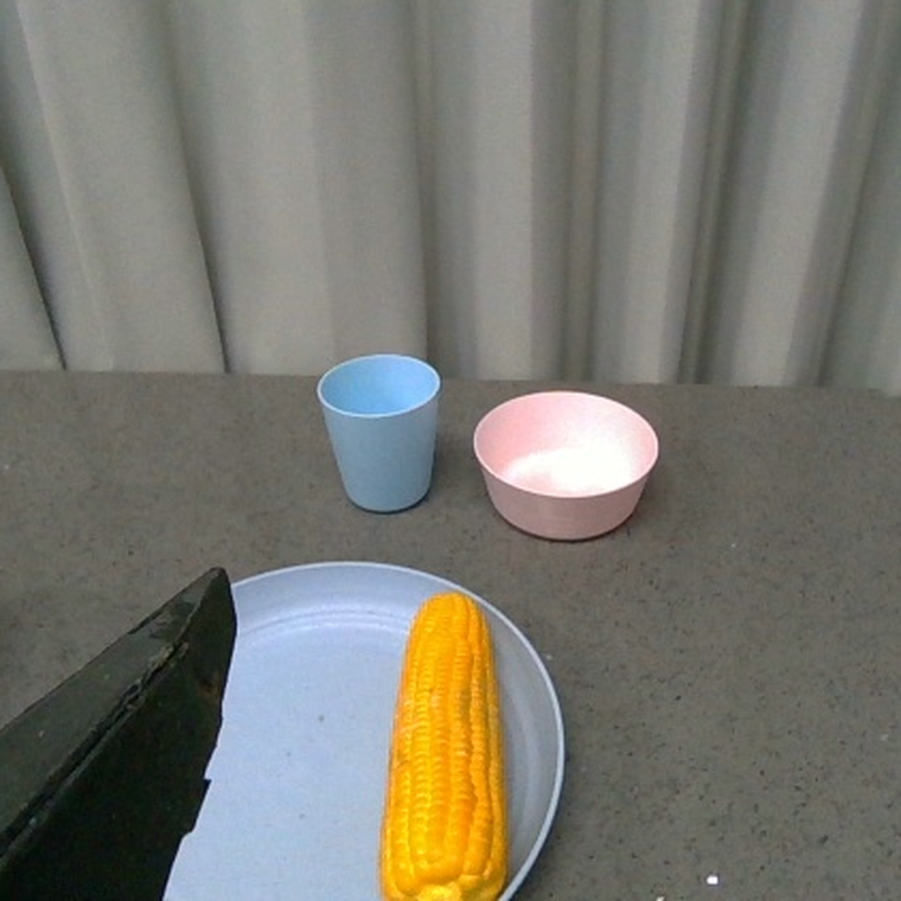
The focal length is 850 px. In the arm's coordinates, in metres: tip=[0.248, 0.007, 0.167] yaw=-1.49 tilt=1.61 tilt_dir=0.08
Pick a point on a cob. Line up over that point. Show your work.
Cob: at (445, 848)
Where the gripper would land: below the image
Offset right in the image: about -0.031 m
Offset up in the image: about 0.117 m
Image right, in the arm's axes = (cos(yaw), sin(yaw)) = (cos(-1.49), sin(-1.49)) = (0.081, -0.997)
Image up, in the arm's axes = (-sin(yaw), cos(yaw)) = (0.997, 0.081)
Move = offset right * image right + offset up * image up = -0.031 * (0.081, -0.997) + 0.117 * (0.997, 0.081) = (0.114, 0.040) m
New position = tip + move = (0.248, 0.007) + (0.114, 0.040) = (0.362, 0.047) m
Distance to move = sqrt(0.114^2 + 0.040^2) = 0.121 m
Lined up before moving (within 0.02 m)? 0.121 >= 0.02, so no
